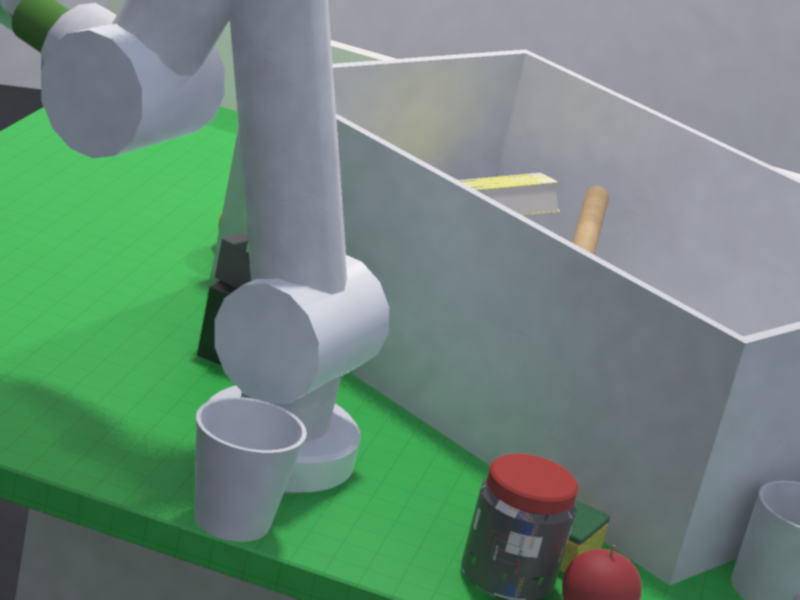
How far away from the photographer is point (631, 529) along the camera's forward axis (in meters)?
1.560

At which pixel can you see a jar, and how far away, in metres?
(520, 527), 1.434 metres

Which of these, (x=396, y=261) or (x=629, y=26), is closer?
(x=396, y=261)

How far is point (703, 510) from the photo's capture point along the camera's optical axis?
152.5cm

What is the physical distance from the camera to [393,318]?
1.723 m

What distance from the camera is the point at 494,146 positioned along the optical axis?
6.940 feet

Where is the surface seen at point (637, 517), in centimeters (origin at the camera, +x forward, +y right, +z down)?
(155.4, 19.3, 17.7)

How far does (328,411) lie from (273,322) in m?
0.106

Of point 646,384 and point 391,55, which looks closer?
point 646,384

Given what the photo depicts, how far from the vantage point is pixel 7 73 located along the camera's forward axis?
4891mm

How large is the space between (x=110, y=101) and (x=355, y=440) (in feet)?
1.135

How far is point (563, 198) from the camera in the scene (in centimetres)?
207.4

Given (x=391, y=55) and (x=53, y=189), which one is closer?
(x=53, y=189)

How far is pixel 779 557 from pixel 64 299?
2.308ft

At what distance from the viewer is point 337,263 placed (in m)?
1.519

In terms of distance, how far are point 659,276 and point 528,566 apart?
0.620 m

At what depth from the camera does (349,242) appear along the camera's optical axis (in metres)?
1.750

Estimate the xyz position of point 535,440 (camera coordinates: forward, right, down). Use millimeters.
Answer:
(1621, 115, 119)
